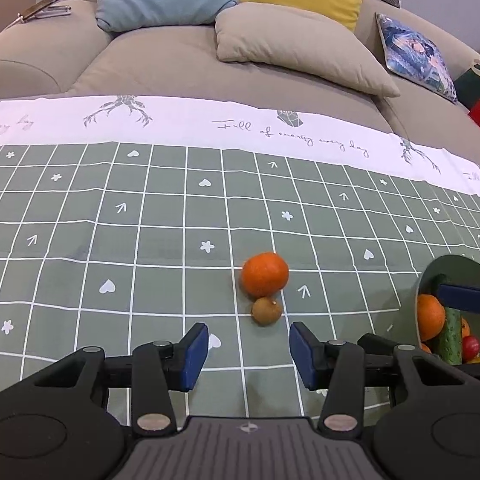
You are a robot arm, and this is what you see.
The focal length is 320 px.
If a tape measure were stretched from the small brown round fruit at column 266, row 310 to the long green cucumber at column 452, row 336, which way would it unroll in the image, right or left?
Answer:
right
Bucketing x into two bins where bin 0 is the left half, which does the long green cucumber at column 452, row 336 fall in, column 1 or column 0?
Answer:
column 1
